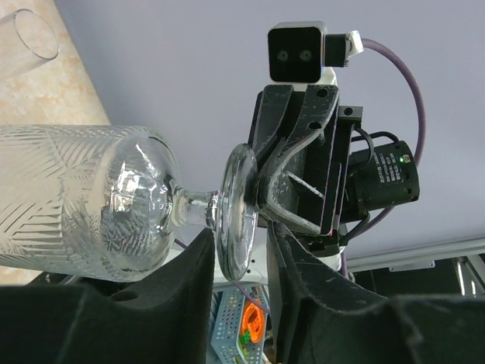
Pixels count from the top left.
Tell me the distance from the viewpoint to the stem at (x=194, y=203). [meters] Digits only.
0.139
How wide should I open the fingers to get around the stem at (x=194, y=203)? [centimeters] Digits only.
1.4
